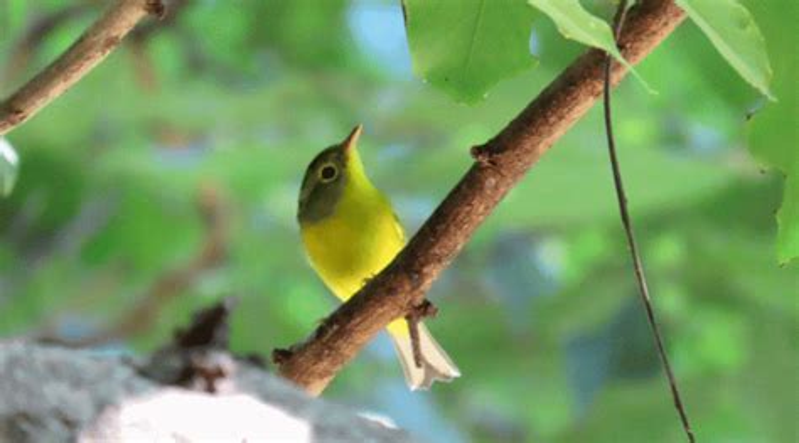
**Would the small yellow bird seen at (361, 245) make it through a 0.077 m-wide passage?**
yes

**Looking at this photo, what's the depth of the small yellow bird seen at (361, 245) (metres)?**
roughly 0.91 m

